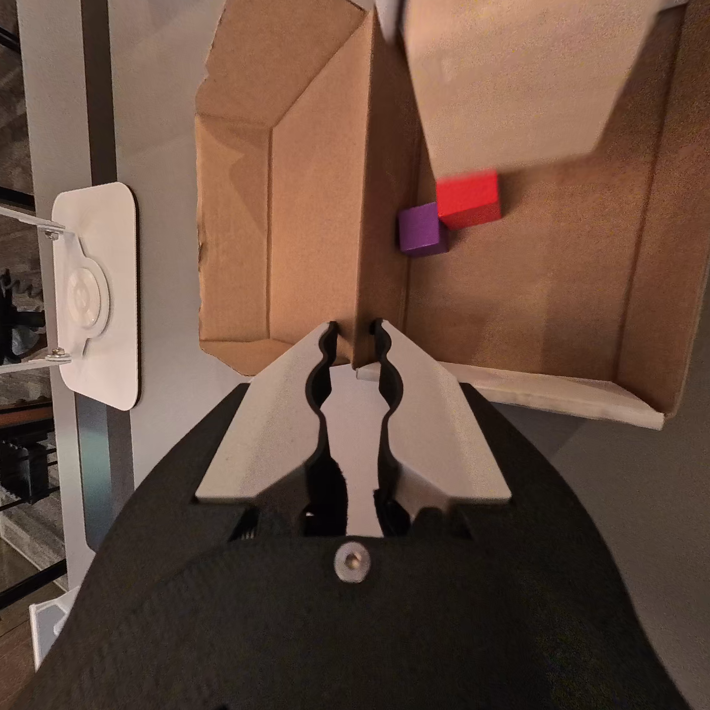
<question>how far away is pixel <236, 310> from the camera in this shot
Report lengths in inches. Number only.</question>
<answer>8.5</answer>
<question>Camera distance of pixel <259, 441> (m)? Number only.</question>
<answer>0.075</answer>
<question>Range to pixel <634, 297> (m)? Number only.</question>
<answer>0.121</answer>
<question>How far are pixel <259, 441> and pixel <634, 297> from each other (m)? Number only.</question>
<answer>0.152</answer>
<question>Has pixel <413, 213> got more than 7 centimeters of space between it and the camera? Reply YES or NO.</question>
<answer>YES</answer>
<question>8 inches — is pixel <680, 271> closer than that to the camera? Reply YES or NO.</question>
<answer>YES</answer>
